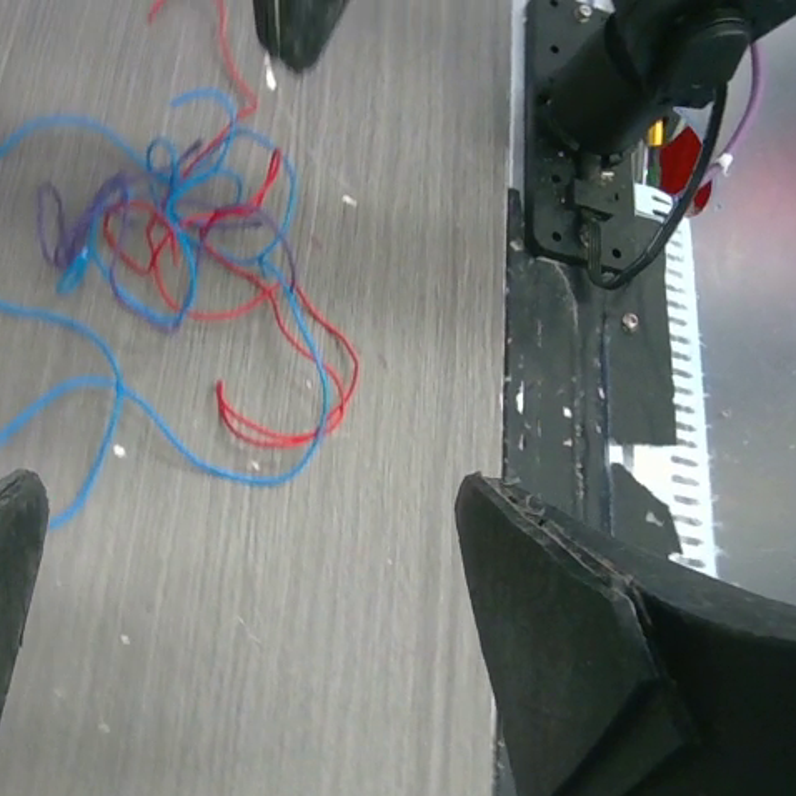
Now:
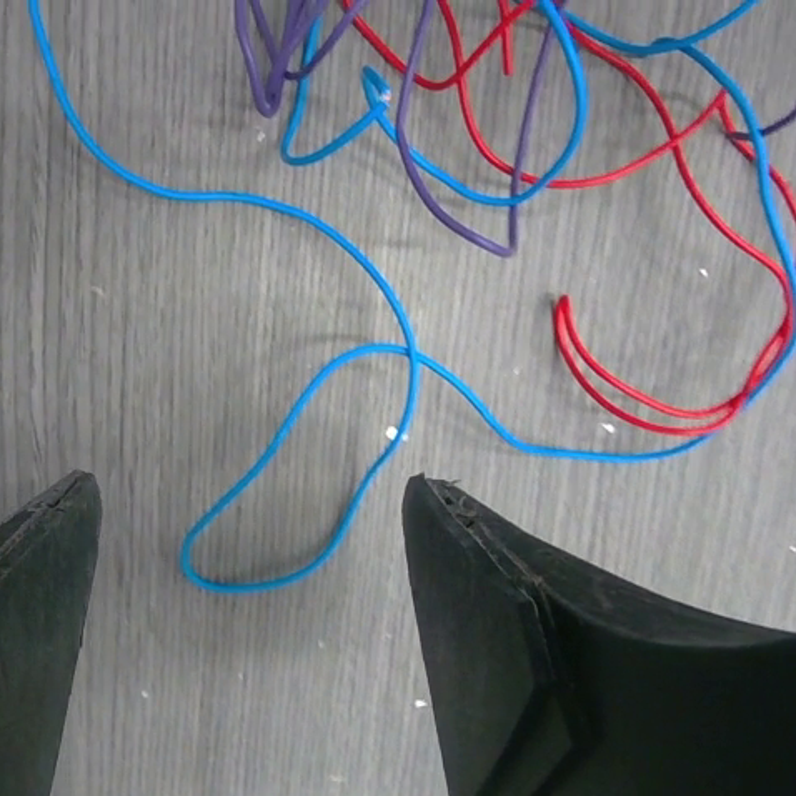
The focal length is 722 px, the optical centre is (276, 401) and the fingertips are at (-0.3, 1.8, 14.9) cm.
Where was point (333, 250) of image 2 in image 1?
[90, 347]
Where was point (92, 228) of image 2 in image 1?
out of view
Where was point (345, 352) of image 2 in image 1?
[92, 401]
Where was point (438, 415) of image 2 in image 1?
[146, 444]
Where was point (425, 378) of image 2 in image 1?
[141, 420]
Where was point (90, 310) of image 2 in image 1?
out of view
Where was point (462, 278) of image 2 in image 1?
[163, 371]
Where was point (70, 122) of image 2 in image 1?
out of view
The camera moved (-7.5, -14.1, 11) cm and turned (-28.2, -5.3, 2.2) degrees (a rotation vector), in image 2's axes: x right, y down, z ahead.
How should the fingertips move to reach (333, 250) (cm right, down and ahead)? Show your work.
In image 1: (90, 347)
Lens distortion: small
Without the rotation = (90, 347) rotated by (28.2, 5.3, -2.2) degrees = (125, -45)
Parallax in y = -45 − 250 = -295 px
Pixels from centre = -45 − 401 = -446 px
Depth = (focal length × move down − pixels from centre × move ahead) / parallax = (722 × (-14.1) − (-446) × 11) / (-295) = (-10180.2 − (-4906)) / (-295) = -5274.2 / (-295) = 17.9 cm
Right of the camera = (x − centre x) × depth / focal length = (333 − 276) × 17.9 / 722 = 1.4 cm
Down from the camera = (y − centre y) × depth / focal length = (250 − 401) × 17.9 / 722 = -3.7 cm
From the fingertips = (right, down, depth) − fingertips = (1.4, -3.7, 17.9) − (-0.3, 1.8, 14.9) = (1.7, -5.5, 3.0) cm
Between the fingers? no
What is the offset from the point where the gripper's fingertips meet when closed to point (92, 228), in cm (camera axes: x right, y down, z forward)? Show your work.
In image 1: out of view, so can't triangulate
Estimated depth ≈ 16.9 cm
Right of the camera = (x − centre x) × depth / focal length = (92 − 276) × 16.9 / 722 = -4.3 cm
Down from the camera = (y − centre y) × depth / focal length = (228 − 401) × 16.9 / 722 = -4.0 cm
From the fingertips = (right, down, depth) − fingertips = (-4.3, -4.0, 16.9) − (-0.3, 1.8, 14.9) = (-4.0, -5.8, 2.0) cm
Between the fingers? no
